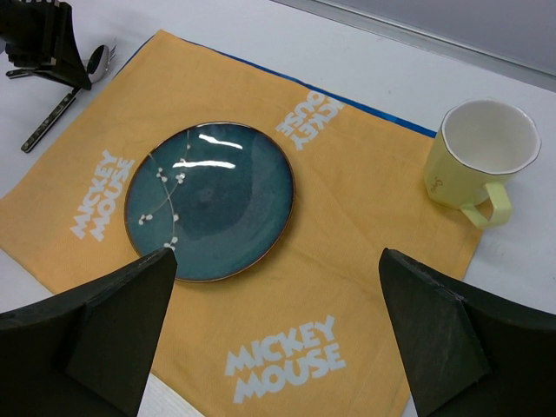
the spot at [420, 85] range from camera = 18.4 inches
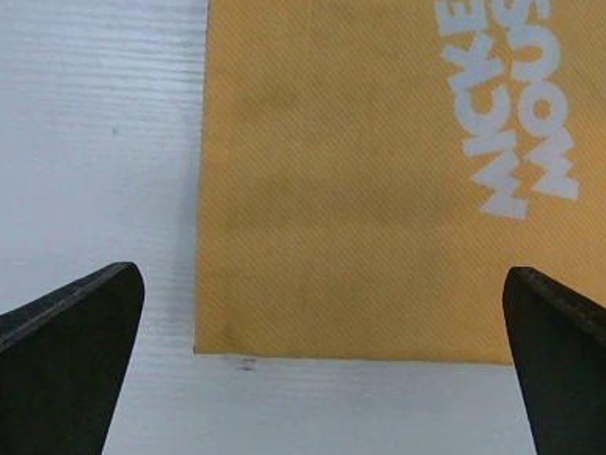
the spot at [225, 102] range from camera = 10.4 inches
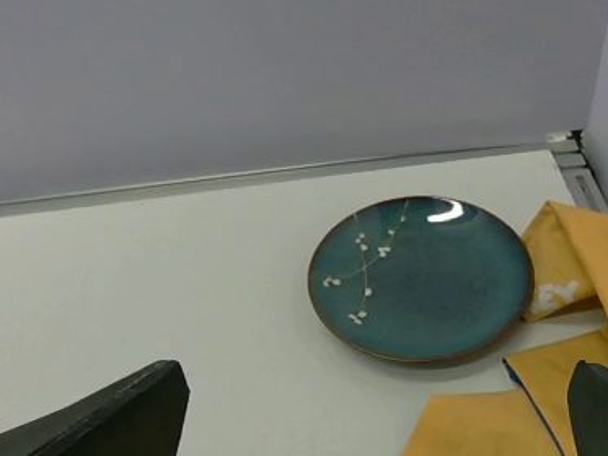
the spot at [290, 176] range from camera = 31.5 inches
